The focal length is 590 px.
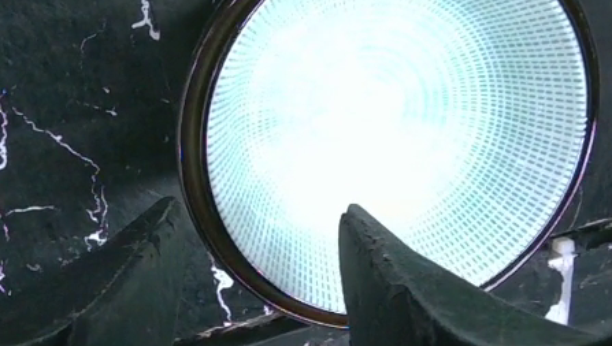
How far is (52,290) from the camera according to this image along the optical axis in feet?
0.289

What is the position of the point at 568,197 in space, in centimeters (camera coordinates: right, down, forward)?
(7.8, 0.7, 18.1)

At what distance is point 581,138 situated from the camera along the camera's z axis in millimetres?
177

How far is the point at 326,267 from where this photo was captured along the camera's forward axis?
0.183 metres

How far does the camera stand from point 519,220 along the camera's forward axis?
0.188m

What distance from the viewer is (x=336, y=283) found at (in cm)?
18.2

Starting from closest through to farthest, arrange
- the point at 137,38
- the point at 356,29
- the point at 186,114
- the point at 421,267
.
the point at 421,267 → the point at 186,114 → the point at 356,29 → the point at 137,38

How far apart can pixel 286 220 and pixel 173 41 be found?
7.7 centimetres

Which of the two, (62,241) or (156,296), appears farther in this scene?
(62,241)

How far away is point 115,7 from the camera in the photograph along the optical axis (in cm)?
19.6

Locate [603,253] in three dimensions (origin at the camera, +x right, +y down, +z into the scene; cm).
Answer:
(14.1, 3.8, 29.3)

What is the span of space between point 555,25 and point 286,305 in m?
0.109

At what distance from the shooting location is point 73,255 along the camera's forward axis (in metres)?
0.224

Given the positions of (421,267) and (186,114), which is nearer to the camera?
(421,267)

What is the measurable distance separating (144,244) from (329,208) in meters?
0.092

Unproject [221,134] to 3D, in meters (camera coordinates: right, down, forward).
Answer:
(-0.023, -0.010, 0.159)

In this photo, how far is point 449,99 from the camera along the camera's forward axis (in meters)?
0.195

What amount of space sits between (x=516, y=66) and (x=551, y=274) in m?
0.144

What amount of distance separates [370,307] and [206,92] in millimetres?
70

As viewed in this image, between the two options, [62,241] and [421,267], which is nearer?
[421,267]

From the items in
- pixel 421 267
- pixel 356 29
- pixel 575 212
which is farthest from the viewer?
pixel 575 212

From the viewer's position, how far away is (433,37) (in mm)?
185

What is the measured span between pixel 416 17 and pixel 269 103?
0.052m
